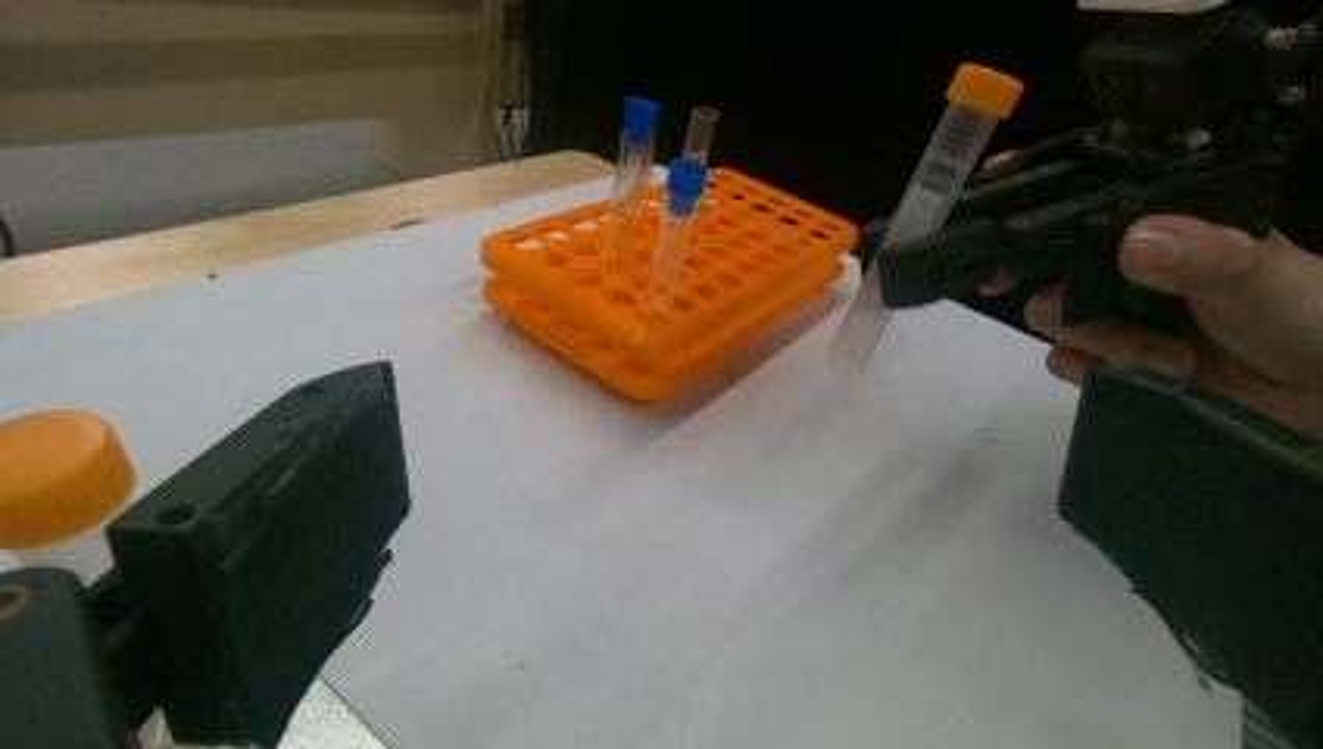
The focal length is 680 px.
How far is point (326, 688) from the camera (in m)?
0.207
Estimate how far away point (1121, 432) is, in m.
0.082
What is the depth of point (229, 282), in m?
0.367
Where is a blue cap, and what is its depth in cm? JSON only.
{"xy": [688, 179], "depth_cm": 27.2}
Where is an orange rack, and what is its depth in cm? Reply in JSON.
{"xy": [769, 241], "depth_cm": 42.2}
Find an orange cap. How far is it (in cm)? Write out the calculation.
Location: (67, 472)
Opposite edges: (67, 410), (67, 538)
Apparent size = 538 - 410 = 128 px
Physical size ≈ 2.1 cm
Distance from the camera = focal length · physical size / apparent size = 680 · 2.1 / 128 = 11.2 cm
